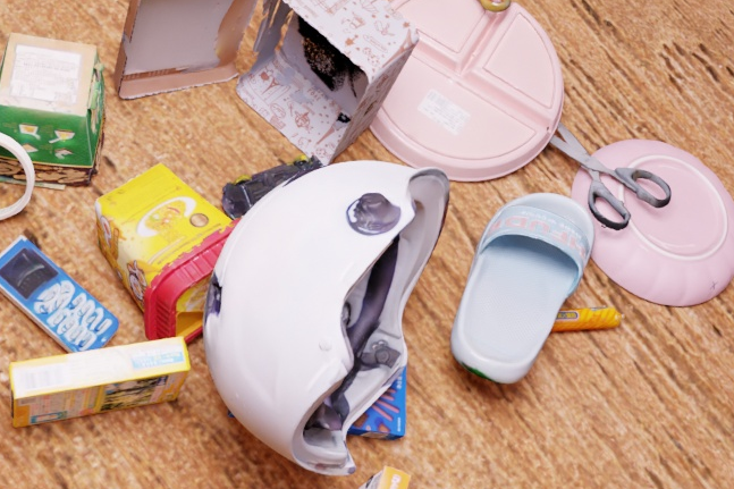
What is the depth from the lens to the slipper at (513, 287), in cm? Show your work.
Edge pixels: (556, 193), (480, 377)
Actual span parallel to the image plane ≈ 18.6 cm
Span in the image = √((556 - 480)² + (377 - 193)²) = 199 px
Focal length ≈ 1040 px
Distance = focal length × actual span / span in the image = 1040 × 18.6 / 199 = 97.2 cm
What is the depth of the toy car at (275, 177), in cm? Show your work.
Edge pixels: (224, 212), (313, 156)
Actual span parallel to the image plane ≈ 10.1 cm
Span in the image = √((313 - 224)² + (212 - 156)²) = 105 px
Distance = focal length × actual span / span in the image = 1040 × 10.1 / 105 = 100.0 cm
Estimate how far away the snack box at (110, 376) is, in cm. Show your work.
Edge pixels: (11, 394), (190, 363)
Actual span parallel to the image plane ≈ 14.8 cm
Span in the image = √((190 - 11)² + (394 - 363)²) = 182 px
Distance = focal length × actual span / span in the image = 1040 × 14.8 / 182 = 84.6 cm
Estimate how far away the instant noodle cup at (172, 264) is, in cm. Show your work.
Edge pixels: (158, 164), (158, 339)
Actual span parallel to the image plane ≈ 15.3 cm
Span in the image = 339 - 164 = 175 px
Distance = focal length × actual span / span in the image = 1040 × 15.3 / 175 = 90.9 cm
